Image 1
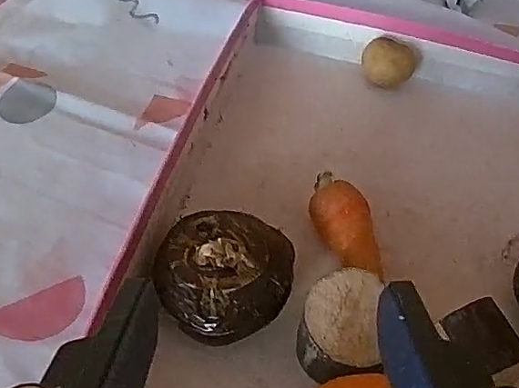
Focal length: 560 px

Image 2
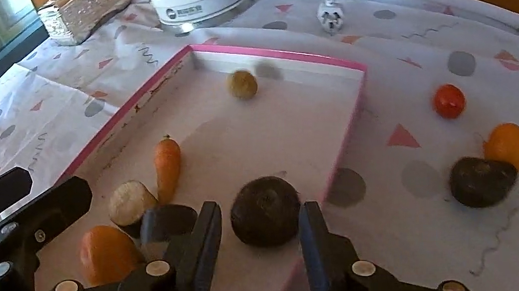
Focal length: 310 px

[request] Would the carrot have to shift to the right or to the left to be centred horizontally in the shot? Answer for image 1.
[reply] Left
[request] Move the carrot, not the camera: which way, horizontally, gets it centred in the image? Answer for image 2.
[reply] Right
